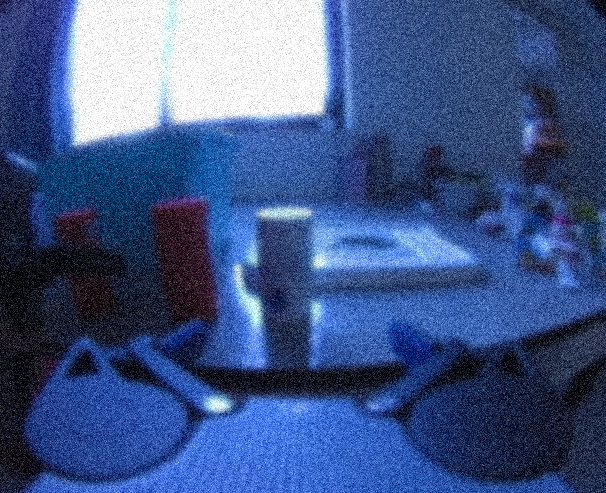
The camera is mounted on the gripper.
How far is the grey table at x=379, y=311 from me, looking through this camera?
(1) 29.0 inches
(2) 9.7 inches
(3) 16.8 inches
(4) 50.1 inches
(2) 9.7 inches
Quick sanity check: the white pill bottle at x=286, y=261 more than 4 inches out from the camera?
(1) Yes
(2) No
(1) Yes
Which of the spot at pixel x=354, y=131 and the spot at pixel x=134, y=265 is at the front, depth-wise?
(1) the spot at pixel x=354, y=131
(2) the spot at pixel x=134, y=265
(2) the spot at pixel x=134, y=265
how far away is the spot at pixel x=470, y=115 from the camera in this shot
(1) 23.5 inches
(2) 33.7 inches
(2) 33.7 inches
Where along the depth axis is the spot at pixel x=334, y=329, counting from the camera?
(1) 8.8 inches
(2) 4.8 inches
(1) 8.8 inches
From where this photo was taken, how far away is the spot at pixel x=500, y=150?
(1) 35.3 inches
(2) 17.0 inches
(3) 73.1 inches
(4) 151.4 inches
(1) 35.3 inches
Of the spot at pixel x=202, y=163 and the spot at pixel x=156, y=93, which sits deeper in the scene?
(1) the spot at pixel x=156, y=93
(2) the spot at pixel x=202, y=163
(1) the spot at pixel x=156, y=93
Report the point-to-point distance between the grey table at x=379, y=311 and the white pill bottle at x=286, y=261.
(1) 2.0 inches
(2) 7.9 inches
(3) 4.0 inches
(3) 4.0 inches
